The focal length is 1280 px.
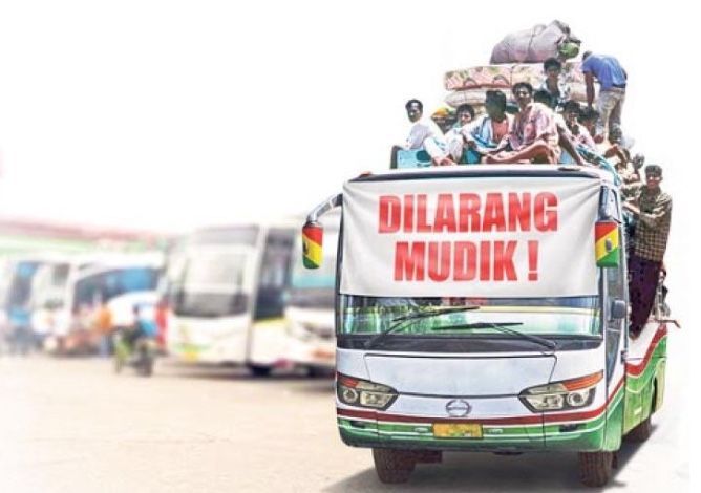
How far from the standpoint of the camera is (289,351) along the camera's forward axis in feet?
68.3

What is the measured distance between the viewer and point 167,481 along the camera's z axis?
977cm

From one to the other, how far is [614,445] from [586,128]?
10.6 ft

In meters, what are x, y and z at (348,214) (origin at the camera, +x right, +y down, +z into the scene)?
(-0.01, -0.23, 9.40)

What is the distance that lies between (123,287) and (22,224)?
1319 cm

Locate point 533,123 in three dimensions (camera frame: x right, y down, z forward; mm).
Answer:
(1411, -950, 9883)

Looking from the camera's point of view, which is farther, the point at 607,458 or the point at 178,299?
the point at 178,299

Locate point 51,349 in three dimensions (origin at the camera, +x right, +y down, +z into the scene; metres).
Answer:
(-7.83, 2.71, 33.66)

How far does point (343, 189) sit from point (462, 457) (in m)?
3.11

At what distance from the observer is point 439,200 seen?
9.09 metres

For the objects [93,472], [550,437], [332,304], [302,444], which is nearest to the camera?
[550,437]

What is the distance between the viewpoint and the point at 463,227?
902 centimetres

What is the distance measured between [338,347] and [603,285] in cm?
192

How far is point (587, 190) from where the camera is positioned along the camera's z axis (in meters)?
8.89

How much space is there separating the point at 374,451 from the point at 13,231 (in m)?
39.3

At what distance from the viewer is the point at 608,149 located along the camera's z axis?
1124 centimetres

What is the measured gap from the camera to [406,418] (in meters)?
8.83

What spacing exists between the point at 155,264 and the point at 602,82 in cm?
2560

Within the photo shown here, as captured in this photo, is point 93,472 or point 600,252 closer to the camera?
point 600,252

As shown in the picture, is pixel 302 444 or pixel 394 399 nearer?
pixel 394 399

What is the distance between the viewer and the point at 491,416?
8.66 metres

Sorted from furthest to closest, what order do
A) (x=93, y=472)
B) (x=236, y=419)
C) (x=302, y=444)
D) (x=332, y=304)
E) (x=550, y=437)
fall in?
1. (x=332, y=304)
2. (x=236, y=419)
3. (x=302, y=444)
4. (x=93, y=472)
5. (x=550, y=437)

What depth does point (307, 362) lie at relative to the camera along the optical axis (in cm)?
2039
